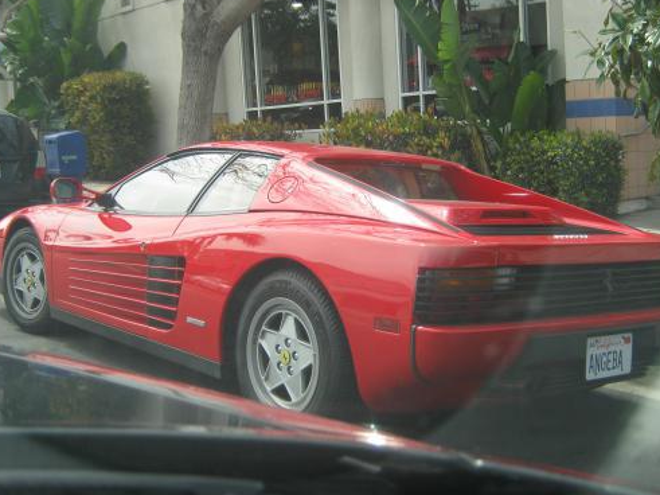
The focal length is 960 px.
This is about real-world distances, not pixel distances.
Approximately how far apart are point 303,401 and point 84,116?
51.9 ft

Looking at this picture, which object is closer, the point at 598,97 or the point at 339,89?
the point at 598,97

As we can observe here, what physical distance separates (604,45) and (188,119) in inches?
275

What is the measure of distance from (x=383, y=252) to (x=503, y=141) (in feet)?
26.4

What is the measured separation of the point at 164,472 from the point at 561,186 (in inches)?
387

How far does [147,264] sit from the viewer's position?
17.7ft

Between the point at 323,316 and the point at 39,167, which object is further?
the point at 39,167

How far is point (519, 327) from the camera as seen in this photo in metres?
4.03

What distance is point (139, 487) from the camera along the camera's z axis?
1.63m

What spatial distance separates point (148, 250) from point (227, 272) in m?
0.77

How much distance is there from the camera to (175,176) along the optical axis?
587 centimetres

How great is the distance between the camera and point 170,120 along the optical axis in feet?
64.0

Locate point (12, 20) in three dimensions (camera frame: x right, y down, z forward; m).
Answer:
(-6.91, -4.93, 21.09)

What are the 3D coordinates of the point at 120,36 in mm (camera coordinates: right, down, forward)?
(-4588, -4605, 21148)

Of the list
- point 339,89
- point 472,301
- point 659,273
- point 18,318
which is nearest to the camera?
point 472,301

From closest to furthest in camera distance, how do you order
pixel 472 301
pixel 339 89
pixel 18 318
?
pixel 472 301 < pixel 18 318 < pixel 339 89

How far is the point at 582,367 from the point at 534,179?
287 inches

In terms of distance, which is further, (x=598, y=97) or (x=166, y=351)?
(x=598, y=97)

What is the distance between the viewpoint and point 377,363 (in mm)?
4077

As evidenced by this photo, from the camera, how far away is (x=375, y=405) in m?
4.14

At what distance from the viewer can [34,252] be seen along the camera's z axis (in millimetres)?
6652

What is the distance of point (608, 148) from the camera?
11.2 meters

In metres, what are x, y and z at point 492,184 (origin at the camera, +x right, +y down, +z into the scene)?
(0.99, -0.38, 5.86)
